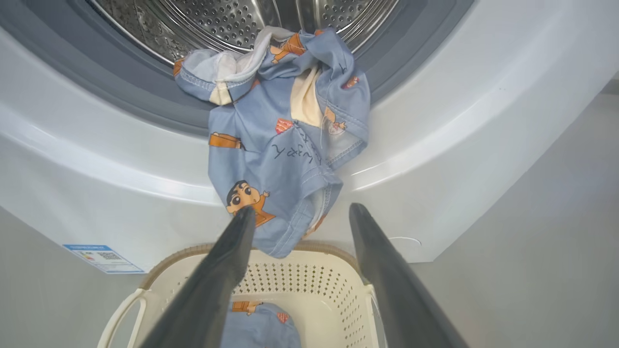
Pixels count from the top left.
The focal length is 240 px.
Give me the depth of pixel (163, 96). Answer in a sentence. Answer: Pixel (163, 96) appears at a camera distance of 0.211 m.
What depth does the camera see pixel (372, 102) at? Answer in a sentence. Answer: In camera coordinates, pixel (372, 102) has a depth of 0.193 m.
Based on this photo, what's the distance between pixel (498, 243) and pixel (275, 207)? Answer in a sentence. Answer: The distance separating pixel (498, 243) and pixel (275, 207) is roughly 0.499 m.
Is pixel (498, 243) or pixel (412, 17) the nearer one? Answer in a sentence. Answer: In the comparison between pixel (498, 243) and pixel (412, 17), the closer to the camera is pixel (412, 17).
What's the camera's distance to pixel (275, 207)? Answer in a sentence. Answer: In camera coordinates, pixel (275, 207) has a depth of 0.206 m.
